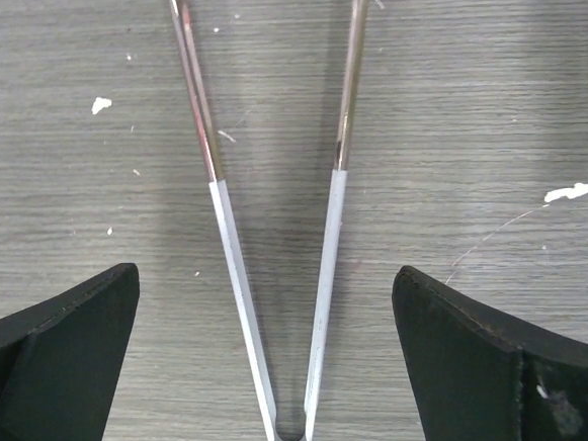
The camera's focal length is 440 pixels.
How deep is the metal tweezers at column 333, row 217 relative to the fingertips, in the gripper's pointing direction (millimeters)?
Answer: 58mm
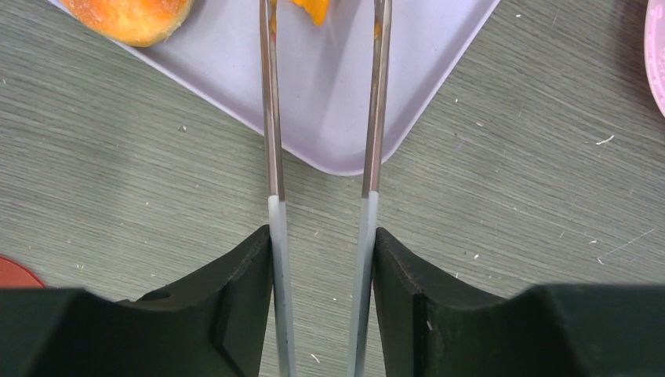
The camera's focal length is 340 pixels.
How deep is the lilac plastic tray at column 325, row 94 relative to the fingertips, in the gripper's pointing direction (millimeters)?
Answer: 87mm
